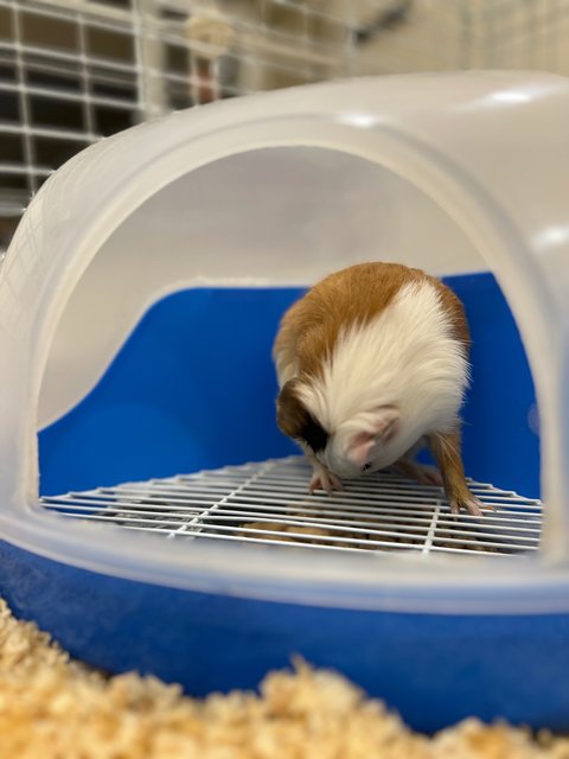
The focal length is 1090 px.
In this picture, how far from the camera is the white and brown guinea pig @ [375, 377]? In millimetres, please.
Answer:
539 millimetres from the camera.
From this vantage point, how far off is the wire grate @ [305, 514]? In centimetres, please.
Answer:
Looks like 56.9 centimetres.
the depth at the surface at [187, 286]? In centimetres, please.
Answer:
It's 68.6 centimetres away.
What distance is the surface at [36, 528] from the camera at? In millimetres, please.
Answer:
Maybe 479 millimetres.
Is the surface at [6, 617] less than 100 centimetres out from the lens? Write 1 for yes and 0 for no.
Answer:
1
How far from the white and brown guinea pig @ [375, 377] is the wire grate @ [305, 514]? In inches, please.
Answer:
I get 3.3 inches.
